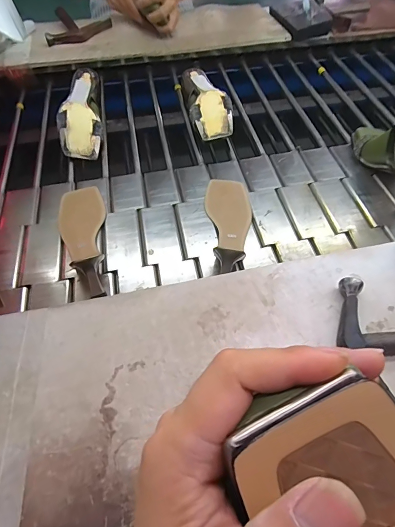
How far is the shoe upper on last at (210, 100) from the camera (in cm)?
74.7
